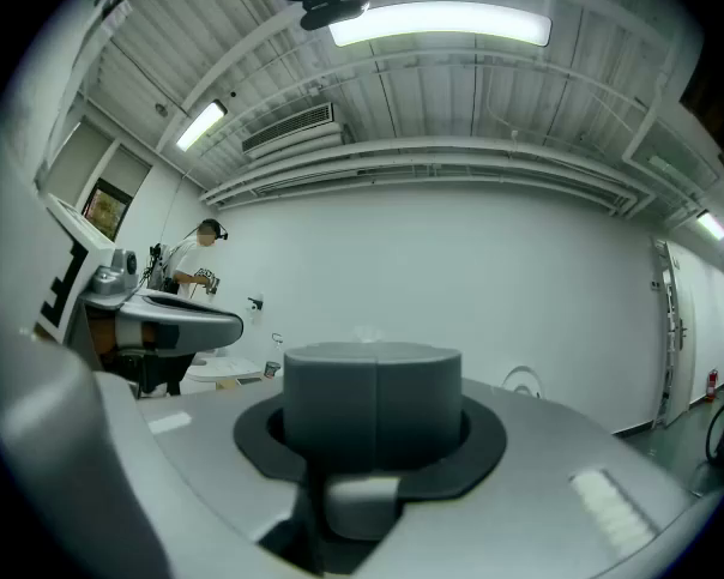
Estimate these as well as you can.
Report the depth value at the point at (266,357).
1.71 m

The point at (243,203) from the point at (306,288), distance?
2.14 m

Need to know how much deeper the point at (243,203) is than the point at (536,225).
1.44 m

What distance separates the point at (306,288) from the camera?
1.72 m

